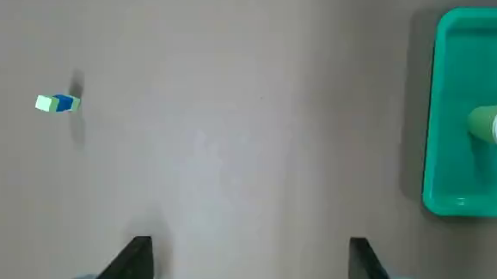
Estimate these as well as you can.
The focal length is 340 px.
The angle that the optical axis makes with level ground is 81°.
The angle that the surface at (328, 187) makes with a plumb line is 90°.
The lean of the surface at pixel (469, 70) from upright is 89°.
